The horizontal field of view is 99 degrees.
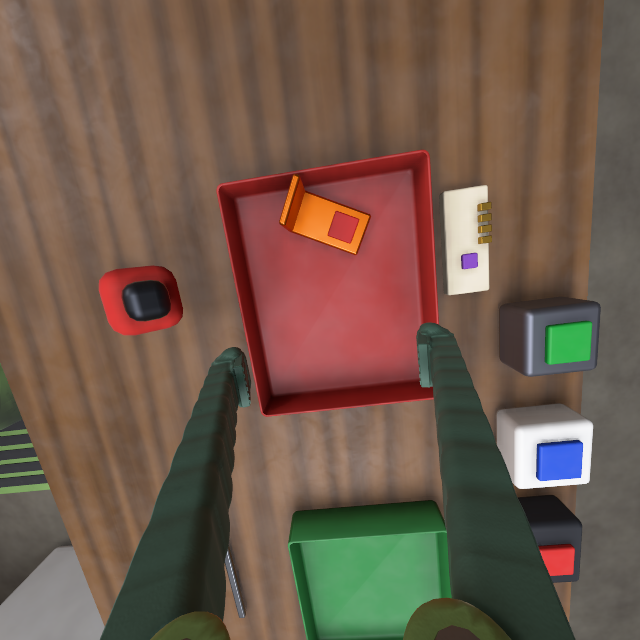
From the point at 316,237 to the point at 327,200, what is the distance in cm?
4.3

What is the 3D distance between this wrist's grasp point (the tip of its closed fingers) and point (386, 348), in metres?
0.149

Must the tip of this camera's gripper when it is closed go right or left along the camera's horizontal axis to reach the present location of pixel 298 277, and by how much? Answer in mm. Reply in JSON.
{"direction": "left", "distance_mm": 37}

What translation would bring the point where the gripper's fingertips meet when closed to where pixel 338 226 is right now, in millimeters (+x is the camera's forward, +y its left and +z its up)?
(84, -12, 141)

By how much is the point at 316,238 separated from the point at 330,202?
1.71 inches

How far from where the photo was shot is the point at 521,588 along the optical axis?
50mm

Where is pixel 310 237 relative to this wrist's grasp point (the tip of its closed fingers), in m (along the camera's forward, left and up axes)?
(0.093, 0.021, 0.131)

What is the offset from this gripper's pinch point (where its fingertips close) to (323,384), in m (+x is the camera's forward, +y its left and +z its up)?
(0.140, 0.005, -0.057)

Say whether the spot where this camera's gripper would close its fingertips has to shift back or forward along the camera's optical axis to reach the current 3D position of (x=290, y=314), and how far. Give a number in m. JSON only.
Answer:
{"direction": "forward", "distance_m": 0.122}

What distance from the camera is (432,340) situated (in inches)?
7.63

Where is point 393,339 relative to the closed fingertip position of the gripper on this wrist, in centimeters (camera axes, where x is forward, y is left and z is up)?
(12.3, -8.7, 0.6)

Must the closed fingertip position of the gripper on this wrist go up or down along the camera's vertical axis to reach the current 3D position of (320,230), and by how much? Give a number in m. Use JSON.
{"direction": "up", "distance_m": 0.139}

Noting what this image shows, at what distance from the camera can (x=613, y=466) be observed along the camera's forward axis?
123.7 centimetres

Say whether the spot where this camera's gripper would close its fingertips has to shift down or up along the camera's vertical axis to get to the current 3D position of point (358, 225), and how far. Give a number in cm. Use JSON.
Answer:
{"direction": "up", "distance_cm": 14.4}

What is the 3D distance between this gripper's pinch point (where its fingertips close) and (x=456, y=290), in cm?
19.5

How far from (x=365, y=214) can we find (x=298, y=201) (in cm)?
8.0

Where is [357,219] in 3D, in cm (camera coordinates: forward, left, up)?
(31.3, -4.3, 11.6)

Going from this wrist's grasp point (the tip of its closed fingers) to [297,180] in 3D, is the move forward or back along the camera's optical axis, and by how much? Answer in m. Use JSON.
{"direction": "forward", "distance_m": 0.030}

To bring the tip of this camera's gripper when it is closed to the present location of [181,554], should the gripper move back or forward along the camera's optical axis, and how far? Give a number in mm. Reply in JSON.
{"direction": "back", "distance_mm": 165}

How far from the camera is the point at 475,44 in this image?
288mm
